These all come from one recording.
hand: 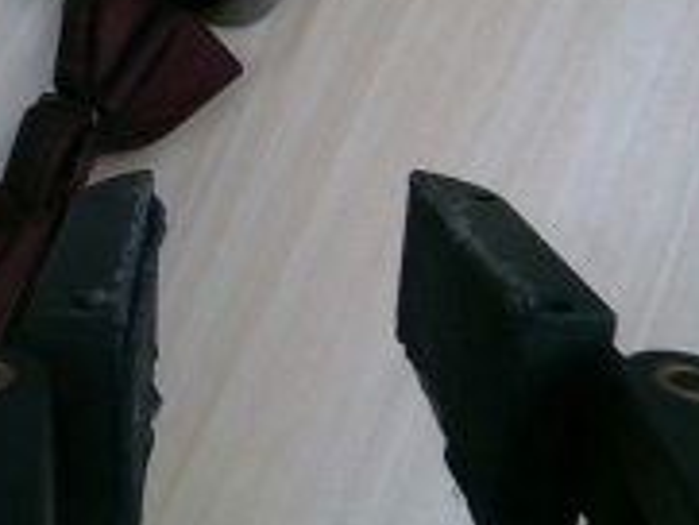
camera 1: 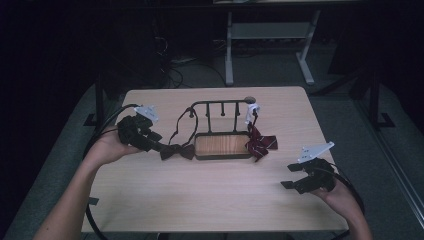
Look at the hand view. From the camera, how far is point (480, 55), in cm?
27.5cm
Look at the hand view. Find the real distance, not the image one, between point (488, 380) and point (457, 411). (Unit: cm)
0.9cm
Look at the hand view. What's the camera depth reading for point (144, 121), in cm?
24.5cm
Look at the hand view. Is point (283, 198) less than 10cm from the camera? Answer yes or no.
no
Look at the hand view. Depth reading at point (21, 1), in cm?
25.0cm
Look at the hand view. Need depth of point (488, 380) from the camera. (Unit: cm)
8.4cm
